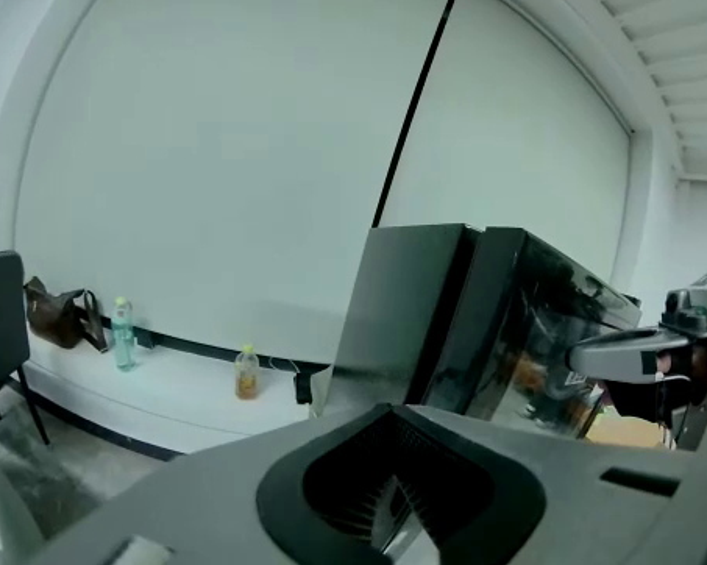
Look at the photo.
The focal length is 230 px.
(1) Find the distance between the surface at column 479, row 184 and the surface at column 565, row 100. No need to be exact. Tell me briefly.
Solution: 88 cm
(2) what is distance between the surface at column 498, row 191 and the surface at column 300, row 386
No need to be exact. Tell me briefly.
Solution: Looks like 118 cm.
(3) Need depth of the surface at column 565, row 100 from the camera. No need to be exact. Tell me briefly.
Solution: Close to 80 cm.
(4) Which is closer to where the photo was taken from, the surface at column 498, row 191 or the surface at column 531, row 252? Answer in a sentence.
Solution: The surface at column 531, row 252 is nearer.
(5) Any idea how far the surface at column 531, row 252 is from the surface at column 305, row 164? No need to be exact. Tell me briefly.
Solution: Around 78 cm.
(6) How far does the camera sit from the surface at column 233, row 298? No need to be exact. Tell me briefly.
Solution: About 81 cm from the camera.
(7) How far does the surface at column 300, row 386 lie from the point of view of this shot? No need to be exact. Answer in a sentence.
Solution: The depth is 88 cm.
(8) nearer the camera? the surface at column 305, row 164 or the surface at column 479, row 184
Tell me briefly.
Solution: Closer: the surface at column 305, row 164
